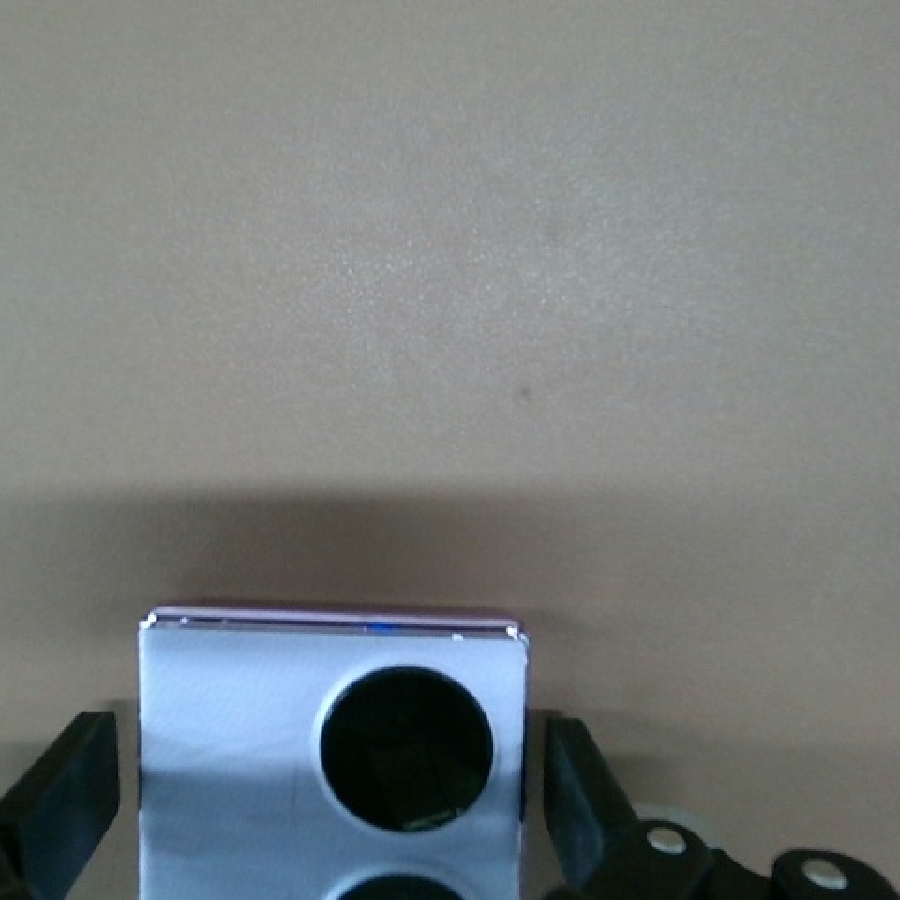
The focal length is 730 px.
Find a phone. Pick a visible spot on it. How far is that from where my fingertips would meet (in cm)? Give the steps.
Where the fingertips would meet: pixel (333, 732), depth: about 16.4 cm
Phone: pixel (332, 750), depth: about 13.4 cm
Forward = object depth - fingertip depth = 13.4 - 16.4 = -3.0 cm
Right of the fingertips: about 0.2 cm
Down from the fingertips: about -0.8 cm
Total distance = sqrt(forward^2 + right^2 + down^2) = sqrt((-3.0)^2 + 0.2^2 + (-0.8)^2) = 3.1 cm
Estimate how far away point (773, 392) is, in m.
0.142
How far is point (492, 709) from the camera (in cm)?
13.4
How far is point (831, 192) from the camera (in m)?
0.140
